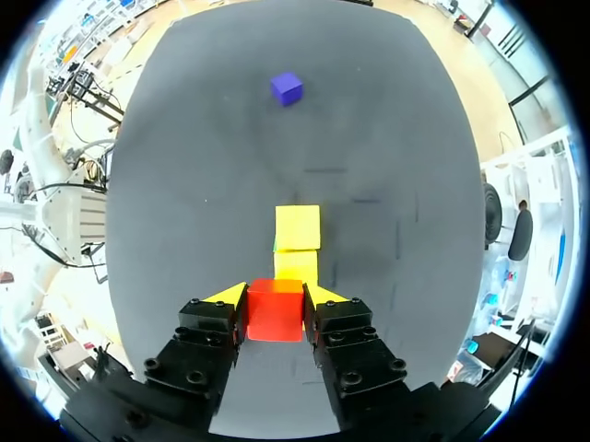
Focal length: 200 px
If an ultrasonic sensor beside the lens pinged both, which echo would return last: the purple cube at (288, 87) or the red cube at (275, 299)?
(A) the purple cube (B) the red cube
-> A
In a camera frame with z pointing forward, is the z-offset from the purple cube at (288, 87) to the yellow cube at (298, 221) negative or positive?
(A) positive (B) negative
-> B
